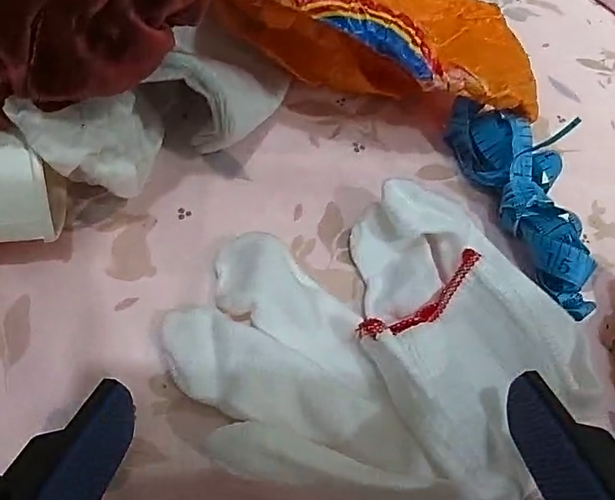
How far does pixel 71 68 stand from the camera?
3.49 inches

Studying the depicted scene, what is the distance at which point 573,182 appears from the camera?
0.589ft

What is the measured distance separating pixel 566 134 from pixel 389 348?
0.440 feet

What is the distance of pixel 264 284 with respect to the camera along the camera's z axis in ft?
0.449

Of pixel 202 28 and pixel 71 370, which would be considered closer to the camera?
pixel 71 370

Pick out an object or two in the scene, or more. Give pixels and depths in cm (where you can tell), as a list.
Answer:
- red thread [370, 328]
- dark red scrunchie [56, 19]: 8.6 cm
- blue measuring tape [527, 206]: 14.9 cm

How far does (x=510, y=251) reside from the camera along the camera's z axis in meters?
0.158

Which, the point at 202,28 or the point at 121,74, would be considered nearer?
the point at 121,74

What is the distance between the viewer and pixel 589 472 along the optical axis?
0.228 feet

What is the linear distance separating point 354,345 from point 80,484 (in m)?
0.081

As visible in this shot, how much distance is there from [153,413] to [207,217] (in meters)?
0.060

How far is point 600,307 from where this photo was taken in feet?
0.506

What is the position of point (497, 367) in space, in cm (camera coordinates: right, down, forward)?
(5.2, 3.2, 12.8)

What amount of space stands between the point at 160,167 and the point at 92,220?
0.091ft

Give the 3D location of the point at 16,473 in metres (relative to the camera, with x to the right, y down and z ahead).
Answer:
(-0.051, 0.040, 0.071)

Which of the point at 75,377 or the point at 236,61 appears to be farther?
the point at 236,61

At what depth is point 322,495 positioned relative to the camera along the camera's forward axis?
0.116 m

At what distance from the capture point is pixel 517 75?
0.158 meters
